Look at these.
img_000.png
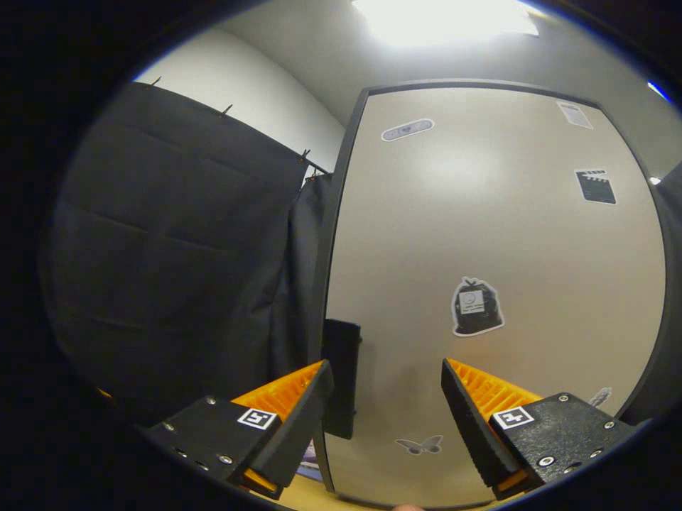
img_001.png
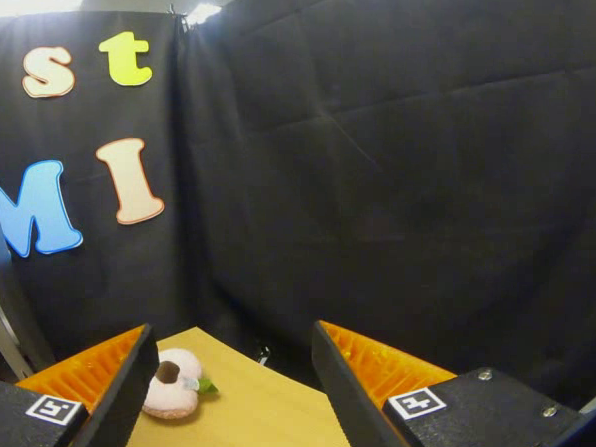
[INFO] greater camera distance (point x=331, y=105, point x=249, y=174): Point x=249, y=174.
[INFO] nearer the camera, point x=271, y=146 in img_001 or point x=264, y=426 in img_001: Point x=264, y=426 in img_001.
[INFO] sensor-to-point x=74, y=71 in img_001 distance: 72.4cm.
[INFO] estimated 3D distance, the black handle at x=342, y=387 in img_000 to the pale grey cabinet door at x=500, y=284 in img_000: 16.5cm.
